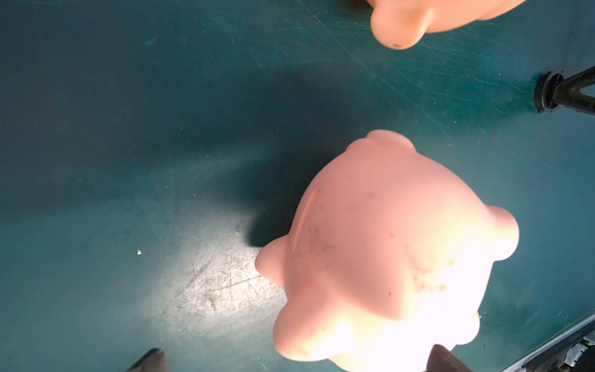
Input: the spot at [568, 131] further from lens than the spot at [189, 124]
True or false?
Output: True.
Input: At what distance from the camera does the spot at [456, 231] appear?
Output: 4.0 inches.
Input: When you look at this photo, can you tell me which of the two, the spot at [490, 224] or the spot at [490, 44], is positioned farther away from the camera that took it?
Output: The spot at [490, 44].
Input: Give the depth of the spot at [372, 248] relative to the camera.
Output: 4.1 inches.
Input: The spot at [189, 124] is how far from the spot at [568, 131]?
Output: 14.6 inches.
Input: Any idea how far the spot at [456, 231] is from the spot at [490, 224]?
Output: 0.9 inches.
Input: Can you tell how far the spot at [387, 238] is from the camera?
Output: 4.0 inches.
